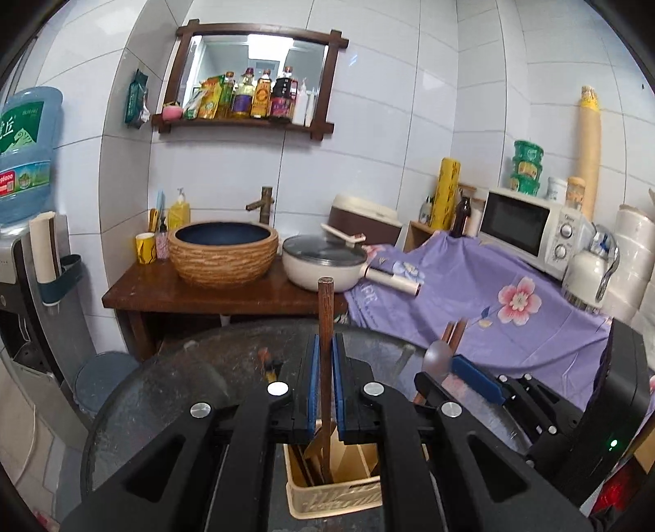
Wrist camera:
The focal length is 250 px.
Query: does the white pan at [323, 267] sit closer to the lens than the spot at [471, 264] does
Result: Yes.
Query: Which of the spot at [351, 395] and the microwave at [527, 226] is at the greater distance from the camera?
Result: The microwave at [527, 226] lies farther out.
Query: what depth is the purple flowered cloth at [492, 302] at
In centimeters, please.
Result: I'd estimate 73 centimetres.
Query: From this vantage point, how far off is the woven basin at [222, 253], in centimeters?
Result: It's 64 centimetres away.
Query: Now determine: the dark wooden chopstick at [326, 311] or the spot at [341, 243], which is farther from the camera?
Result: The spot at [341, 243] is the more distant one.
